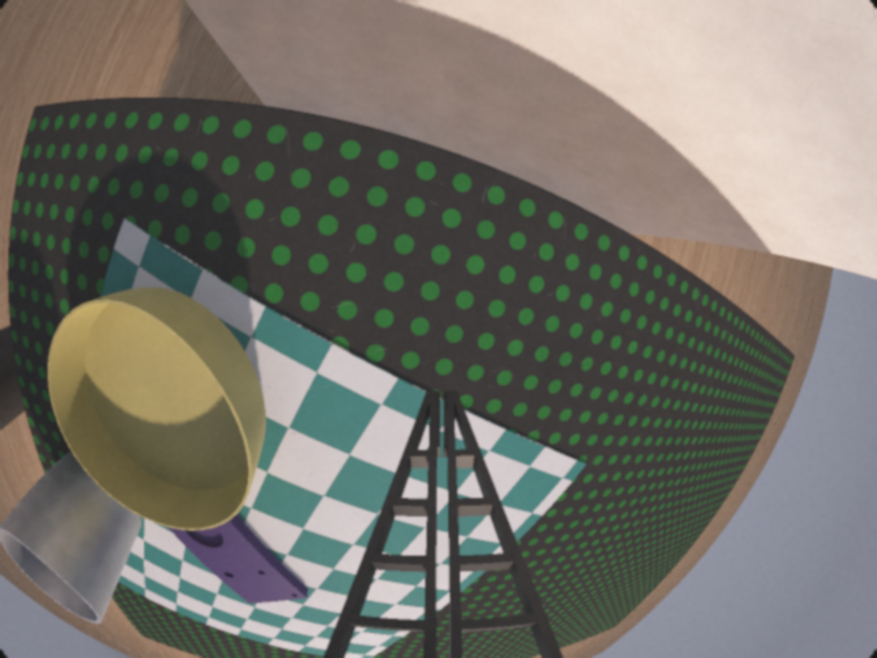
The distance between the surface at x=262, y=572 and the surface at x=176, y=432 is 14.8 centimeters.
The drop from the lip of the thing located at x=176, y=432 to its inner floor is 3.7 centimeters.
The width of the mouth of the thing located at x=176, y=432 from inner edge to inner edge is 14.3 centimeters.
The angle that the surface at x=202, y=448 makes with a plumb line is 90°.
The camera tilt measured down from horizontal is 69°.
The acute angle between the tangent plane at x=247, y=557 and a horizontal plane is 0°.
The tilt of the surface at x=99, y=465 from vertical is 1°.
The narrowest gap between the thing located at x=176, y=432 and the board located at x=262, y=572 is 0.9 centimeters.
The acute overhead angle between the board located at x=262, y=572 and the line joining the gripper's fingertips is 75°.
